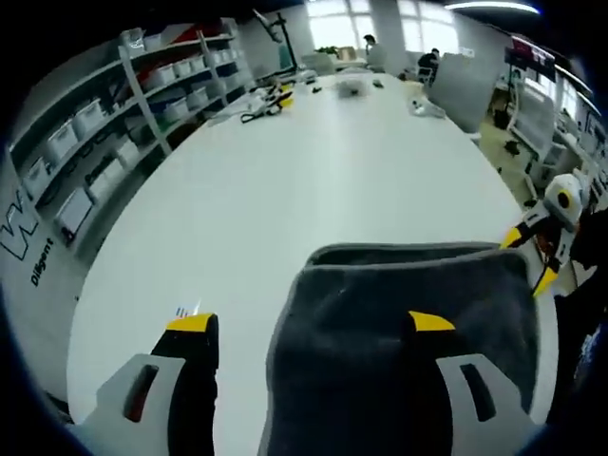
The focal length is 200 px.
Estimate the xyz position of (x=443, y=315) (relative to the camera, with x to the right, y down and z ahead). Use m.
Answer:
(0.149, 0.096, 0.169)

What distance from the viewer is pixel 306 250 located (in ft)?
0.91

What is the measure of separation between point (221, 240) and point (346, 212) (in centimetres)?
21.2

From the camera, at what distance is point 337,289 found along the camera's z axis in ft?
0.70

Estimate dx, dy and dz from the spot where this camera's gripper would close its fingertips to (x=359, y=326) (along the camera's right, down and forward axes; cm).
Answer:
(5.5, 4.9, 5.7)

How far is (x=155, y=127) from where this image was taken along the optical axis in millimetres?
1475

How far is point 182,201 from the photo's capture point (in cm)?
44.1

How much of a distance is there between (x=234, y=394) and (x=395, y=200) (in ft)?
1.17

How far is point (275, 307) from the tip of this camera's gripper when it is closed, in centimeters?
12.4

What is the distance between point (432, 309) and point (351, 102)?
757mm

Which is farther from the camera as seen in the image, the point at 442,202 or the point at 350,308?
the point at 442,202

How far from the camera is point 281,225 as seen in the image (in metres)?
0.32

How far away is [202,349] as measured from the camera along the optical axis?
7.2cm

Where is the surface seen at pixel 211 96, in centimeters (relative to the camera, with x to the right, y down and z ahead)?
(-162.9, -223.1, 260.3)

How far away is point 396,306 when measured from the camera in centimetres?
19.0

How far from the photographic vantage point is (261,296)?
245 millimetres

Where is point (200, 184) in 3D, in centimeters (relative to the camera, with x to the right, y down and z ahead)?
(-28.0, -11.4, 47.0)

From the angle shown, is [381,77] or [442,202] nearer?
[442,202]

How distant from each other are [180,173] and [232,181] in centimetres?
29.5

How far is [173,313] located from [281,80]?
4.701 feet

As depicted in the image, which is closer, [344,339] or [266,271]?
[344,339]

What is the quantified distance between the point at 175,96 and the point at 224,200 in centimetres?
339.4

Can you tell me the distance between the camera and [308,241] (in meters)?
0.29

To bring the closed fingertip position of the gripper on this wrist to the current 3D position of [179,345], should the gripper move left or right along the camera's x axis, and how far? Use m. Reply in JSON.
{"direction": "left", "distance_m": 0.060}

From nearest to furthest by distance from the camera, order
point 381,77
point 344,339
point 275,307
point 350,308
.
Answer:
point 344,339, point 350,308, point 275,307, point 381,77

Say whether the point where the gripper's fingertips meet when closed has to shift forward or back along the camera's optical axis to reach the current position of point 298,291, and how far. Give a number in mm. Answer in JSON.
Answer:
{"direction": "forward", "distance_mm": 96}

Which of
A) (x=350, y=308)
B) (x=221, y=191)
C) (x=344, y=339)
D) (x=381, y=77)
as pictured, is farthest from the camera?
(x=381, y=77)
